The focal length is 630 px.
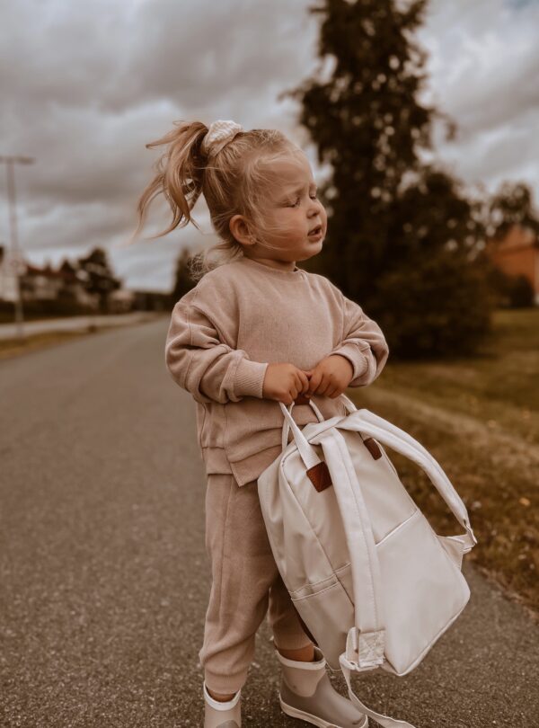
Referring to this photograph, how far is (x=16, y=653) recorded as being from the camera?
2.43 m

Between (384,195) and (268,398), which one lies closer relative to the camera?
(268,398)

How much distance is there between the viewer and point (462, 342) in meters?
15.4

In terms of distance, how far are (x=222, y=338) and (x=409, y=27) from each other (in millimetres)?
17445

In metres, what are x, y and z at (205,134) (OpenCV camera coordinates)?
(-0.20, -0.70, 1.92)

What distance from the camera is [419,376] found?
12562 millimetres

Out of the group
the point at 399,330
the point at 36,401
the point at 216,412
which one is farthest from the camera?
the point at 399,330

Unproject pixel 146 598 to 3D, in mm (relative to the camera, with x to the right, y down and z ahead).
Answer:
(-564, 1077, 2904)

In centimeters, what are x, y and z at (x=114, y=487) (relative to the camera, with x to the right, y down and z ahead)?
(-114, 91, 464)

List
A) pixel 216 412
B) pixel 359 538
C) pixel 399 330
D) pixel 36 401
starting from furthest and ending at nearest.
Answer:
pixel 399 330, pixel 36 401, pixel 216 412, pixel 359 538

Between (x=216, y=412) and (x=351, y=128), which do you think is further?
(x=351, y=128)

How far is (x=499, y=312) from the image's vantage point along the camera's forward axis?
35.3 m

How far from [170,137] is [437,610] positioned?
152 centimetres

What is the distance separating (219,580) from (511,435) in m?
5.28

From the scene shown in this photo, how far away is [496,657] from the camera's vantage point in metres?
2.34

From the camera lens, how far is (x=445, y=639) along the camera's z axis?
2510 mm

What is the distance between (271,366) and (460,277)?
562 inches

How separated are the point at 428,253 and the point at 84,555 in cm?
1360

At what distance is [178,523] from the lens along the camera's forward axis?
3.86 m

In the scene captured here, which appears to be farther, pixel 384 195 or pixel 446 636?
pixel 384 195

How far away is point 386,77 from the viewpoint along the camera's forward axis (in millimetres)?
16328

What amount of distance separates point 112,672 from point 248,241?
1644 millimetres

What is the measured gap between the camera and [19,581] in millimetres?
3084
